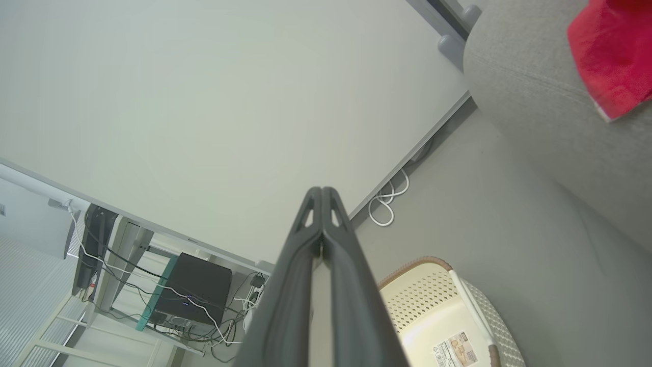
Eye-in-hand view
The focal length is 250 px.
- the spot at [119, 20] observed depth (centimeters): 52
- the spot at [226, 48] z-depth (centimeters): 58
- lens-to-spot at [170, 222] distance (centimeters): 85
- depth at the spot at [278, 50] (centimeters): 59
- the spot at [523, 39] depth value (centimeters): 25
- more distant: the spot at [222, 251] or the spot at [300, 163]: spot at [222, 251]
